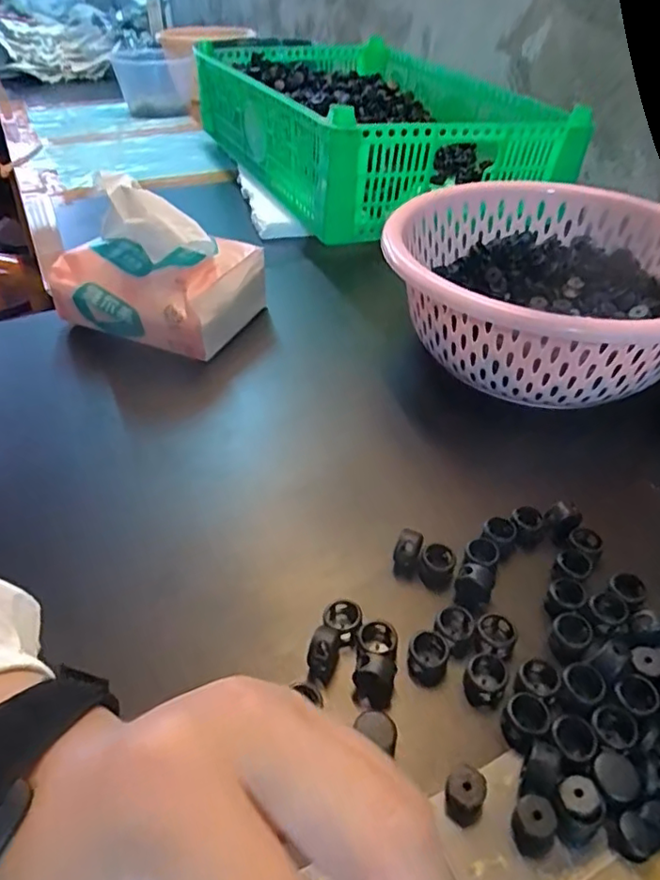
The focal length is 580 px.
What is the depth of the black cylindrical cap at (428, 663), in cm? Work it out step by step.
Endpoints: (429, 630), (428, 689)
Real size ≈ 2.5 cm
Size in pixels = √((429 − 428)² + (689 − 630)²) = 59 px
Depth = focal length × real size / size in pixels = 580 × 2.5 / 59 = 24.6 cm
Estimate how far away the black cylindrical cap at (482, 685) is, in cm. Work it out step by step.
Endpoints: (485, 653), (485, 708)
Real size ≈ 2.3 cm
Size in pixels = 708 − 653 = 55 px
Depth = focal length × real size / size in pixels = 580 × 2.3 / 55 = 24.3 cm
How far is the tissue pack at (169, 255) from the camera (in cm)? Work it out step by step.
Endpoints: (62, 251), (231, 340)
Real size ≈ 14.5 cm
Size in pixels = √((231 − 62)² + (340 − 251)²) = 191 px
Depth = focal length × real size / size in pixels = 580 × 14.5 / 191 = 44.0 cm
